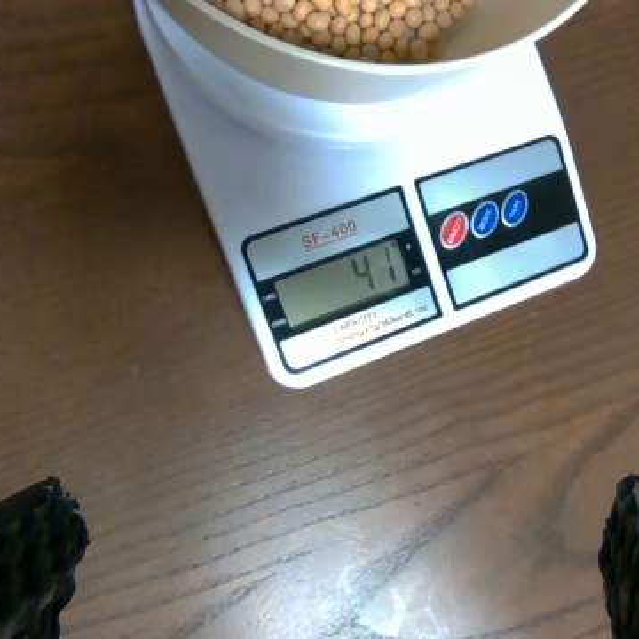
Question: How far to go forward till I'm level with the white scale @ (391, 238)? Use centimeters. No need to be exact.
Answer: 15 cm.

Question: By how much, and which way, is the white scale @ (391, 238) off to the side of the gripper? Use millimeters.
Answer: 18 mm right.

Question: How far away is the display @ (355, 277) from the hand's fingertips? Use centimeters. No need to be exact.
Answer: 14 cm.

